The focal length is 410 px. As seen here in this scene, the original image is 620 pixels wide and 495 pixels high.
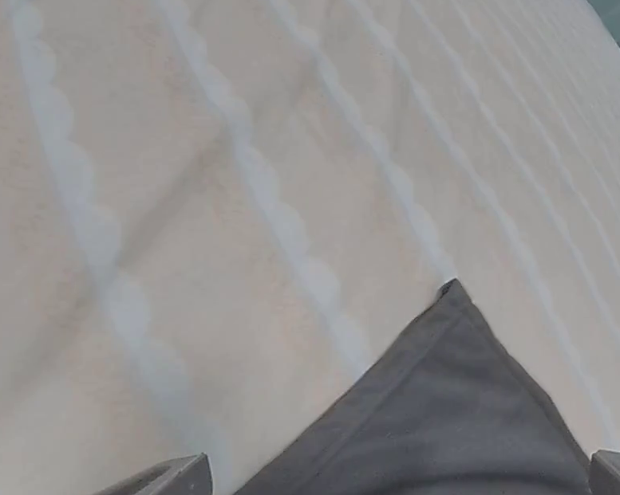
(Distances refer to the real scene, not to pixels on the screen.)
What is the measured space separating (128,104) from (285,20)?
121mm

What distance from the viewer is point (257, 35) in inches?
8.93

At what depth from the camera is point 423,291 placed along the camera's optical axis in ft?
0.688

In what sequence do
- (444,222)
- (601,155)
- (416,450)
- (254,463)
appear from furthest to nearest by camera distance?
(601,155), (444,222), (416,450), (254,463)

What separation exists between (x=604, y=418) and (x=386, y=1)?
1.224 ft

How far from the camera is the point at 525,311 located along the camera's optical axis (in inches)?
9.52

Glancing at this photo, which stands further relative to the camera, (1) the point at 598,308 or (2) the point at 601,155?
(2) the point at 601,155

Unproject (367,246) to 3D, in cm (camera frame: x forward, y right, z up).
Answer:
(20.5, 2.8, 0.0)

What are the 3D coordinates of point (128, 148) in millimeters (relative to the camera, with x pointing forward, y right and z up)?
(167, -76, 40)

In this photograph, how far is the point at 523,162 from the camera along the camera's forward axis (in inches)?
12.26

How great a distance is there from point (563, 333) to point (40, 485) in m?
0.303

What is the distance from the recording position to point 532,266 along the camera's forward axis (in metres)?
0.264

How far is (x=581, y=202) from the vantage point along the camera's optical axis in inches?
13.44

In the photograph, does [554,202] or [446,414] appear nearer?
[446,414]

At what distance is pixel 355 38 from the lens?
10.51 inches

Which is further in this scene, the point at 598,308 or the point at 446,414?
the point at 598,308

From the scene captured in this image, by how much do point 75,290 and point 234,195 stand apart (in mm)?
76

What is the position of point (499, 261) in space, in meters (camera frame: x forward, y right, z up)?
(0.247, 0.121, -0.009)

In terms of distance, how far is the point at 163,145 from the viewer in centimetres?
17.5

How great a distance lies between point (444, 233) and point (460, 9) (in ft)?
0.944

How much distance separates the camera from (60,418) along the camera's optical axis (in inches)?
4.90

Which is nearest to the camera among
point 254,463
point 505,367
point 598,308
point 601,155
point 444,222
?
point 254,463

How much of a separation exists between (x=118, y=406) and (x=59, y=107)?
12.0 centimetres
